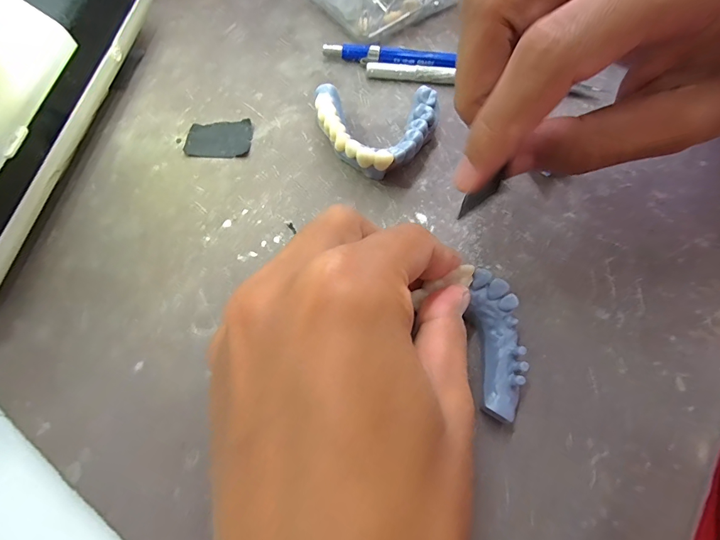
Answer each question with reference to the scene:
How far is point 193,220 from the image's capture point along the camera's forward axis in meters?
0.188

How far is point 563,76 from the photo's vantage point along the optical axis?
0.102m

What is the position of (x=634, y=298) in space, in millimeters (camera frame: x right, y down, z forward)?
(129, 13, 183)

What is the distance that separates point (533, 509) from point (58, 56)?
26.7 cm

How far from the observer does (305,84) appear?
0.227 m

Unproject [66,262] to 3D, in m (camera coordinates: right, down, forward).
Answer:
(-0.130, -0.003, 0.173)

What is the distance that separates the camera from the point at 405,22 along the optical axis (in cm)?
24.2

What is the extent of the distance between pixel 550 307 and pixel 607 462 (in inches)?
2.54

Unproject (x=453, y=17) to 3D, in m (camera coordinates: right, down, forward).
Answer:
(0.062, -0.167, 0.258)

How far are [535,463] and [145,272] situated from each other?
183mm

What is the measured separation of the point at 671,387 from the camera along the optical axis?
16.7cm

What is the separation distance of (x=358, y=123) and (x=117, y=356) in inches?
6.42

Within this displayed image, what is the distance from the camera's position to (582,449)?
155 mm

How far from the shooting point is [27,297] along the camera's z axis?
6.54 inches

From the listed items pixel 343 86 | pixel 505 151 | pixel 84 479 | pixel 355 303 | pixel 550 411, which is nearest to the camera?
pixel 355 303

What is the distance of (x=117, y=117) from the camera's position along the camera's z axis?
0.689 ft

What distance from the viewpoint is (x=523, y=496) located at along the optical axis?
14.9 centimetres

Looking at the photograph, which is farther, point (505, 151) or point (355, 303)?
point (505, 151)

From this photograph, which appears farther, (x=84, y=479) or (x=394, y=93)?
(x=394, y=93)

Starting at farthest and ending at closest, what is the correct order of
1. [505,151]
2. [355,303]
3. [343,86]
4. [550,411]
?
[343,86] > [550,411] > [505,151] > [355,303]

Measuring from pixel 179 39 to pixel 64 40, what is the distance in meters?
0.078

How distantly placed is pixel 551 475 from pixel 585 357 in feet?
0.167

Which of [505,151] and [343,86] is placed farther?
[343,86]
